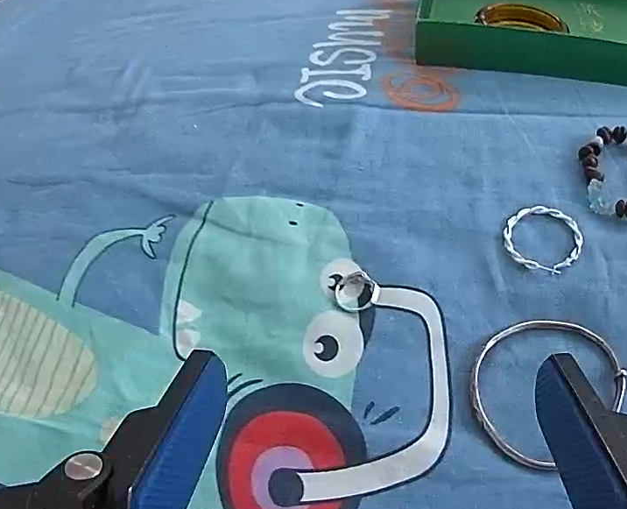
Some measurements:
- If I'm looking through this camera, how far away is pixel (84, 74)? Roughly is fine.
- Somewhere near 17 inches.
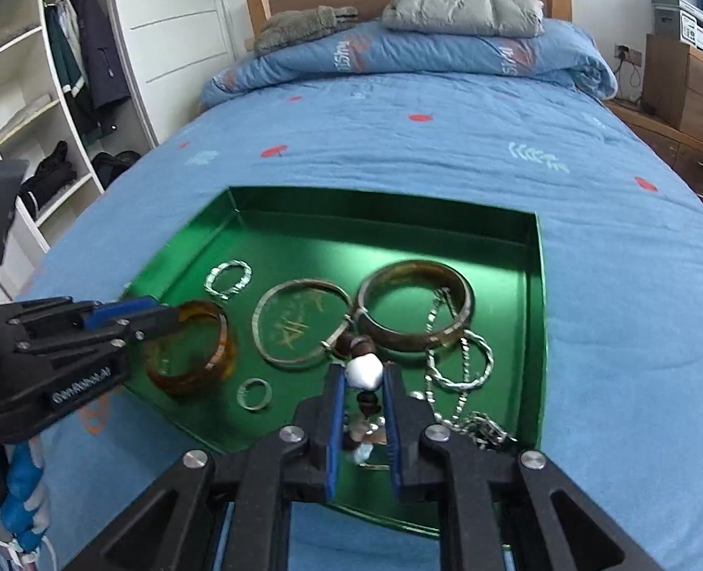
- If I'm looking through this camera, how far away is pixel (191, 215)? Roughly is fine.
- Somewhere near 14 inches.
